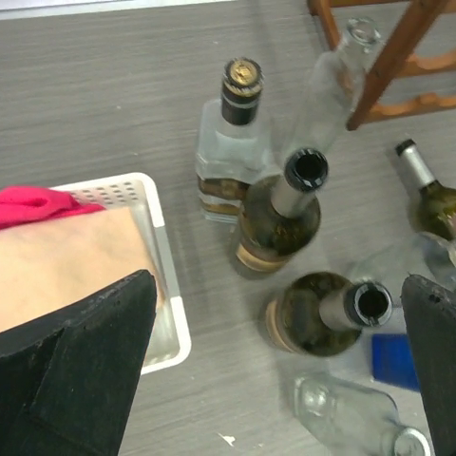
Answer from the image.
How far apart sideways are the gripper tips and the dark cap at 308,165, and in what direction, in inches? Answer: right by 0.7 in
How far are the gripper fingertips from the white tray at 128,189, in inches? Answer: 14.7 in
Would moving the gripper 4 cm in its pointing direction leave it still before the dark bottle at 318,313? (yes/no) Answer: yes
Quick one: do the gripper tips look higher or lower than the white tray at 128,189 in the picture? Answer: lower
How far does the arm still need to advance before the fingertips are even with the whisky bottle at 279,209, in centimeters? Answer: 13.3 cm
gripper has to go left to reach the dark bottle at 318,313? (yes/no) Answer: no
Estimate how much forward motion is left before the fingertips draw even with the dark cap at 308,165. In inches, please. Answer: 4.8 in
